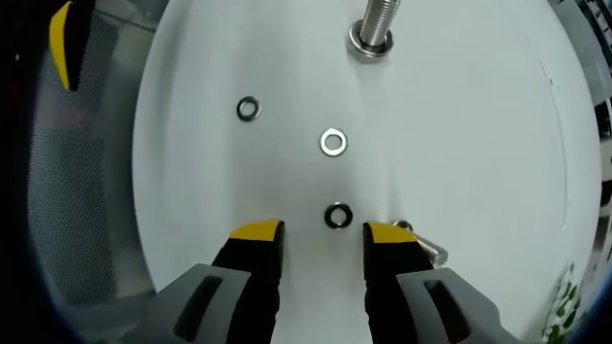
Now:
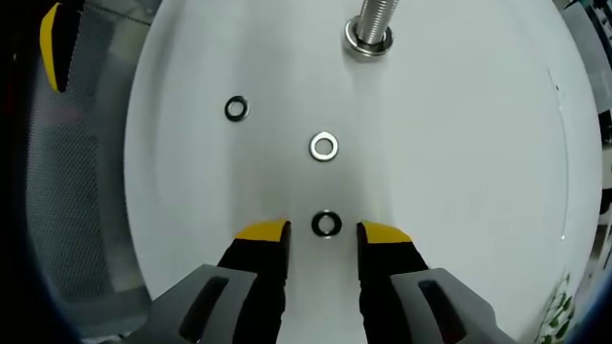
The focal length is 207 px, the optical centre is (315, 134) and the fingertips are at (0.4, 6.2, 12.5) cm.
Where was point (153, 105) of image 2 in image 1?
[160, 110]
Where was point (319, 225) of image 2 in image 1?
[331, 217]
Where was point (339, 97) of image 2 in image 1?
[345, 96]
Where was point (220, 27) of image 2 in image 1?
[224, 31]
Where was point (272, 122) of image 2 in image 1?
[282, 121]
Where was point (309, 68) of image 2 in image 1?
[316, 69]
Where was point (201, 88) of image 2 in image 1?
[210, 90]
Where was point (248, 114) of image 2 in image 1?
[259, 113]
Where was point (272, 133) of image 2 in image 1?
[283, 131]
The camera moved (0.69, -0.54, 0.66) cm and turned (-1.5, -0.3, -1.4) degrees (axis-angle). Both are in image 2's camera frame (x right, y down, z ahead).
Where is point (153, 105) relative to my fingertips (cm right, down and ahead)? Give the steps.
Match in image 1: (160, 110)
Lens distortion: too large to triangulate
Depth ≈ 14.3 cm
Right of the camera ≈ -14.7 cm
Down from the camera ≈ -2.6 cm
From the fingertips = (right, down, depth) − fingertips = (-14.7, -2.6, 14.3) − (0.4, 6.2, 12.5) = (-15.1, -8.8, 1.8) cm
If I closed now, would that point be between the fingertips? no
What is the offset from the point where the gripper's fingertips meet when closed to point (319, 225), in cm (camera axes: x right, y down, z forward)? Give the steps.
Match in image 1: (331, 217)
Lens distortion: too large to triangulate
Depth ≈ 12.4 cm
Right of the camera ≈ 0.3 cm
Down from the camera ≈ 5.9 cm
From the fingertips = (right, down, depth) − fingertips = (0.3, 5.9, 12.4) − (0.4, 6.2, 12.5) = (-0.1, -0.3, -0.1) cm
If I closed now, would that point be between the fingertips? yes
